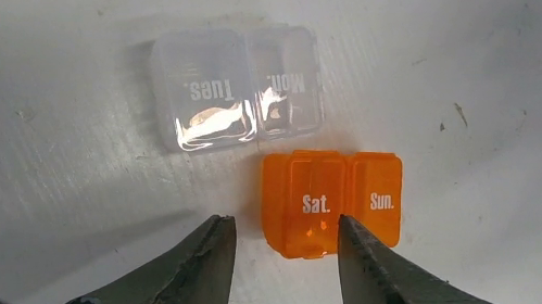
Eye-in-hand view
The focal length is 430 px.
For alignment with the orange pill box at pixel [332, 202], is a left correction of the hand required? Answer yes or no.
No

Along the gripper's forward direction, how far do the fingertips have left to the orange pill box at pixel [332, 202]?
1.4 cm

